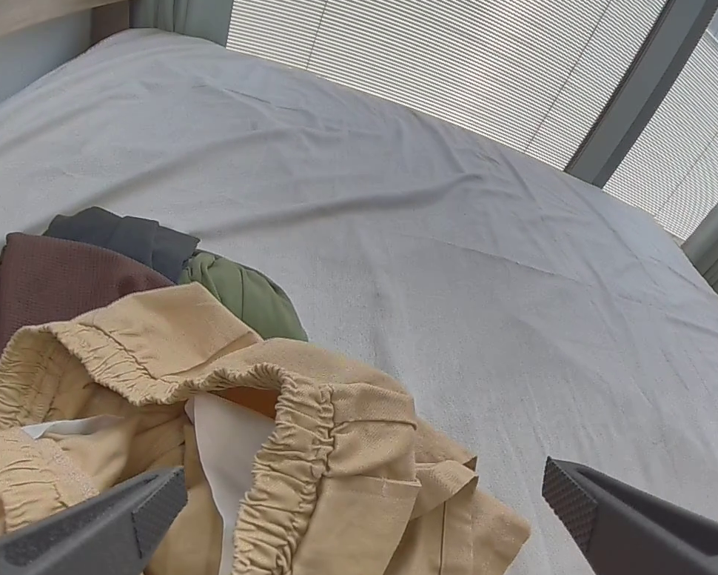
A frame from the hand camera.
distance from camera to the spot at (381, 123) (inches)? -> approx. 33.0 in
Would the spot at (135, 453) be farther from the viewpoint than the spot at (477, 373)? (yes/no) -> no
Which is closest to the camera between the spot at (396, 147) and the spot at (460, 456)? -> the spot at (460, 456)
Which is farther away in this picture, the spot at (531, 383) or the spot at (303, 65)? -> the spot at (303, 65)
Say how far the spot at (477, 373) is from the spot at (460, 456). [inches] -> approx. 5.3 in
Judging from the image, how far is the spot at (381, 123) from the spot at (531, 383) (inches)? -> approx. 26.1 in
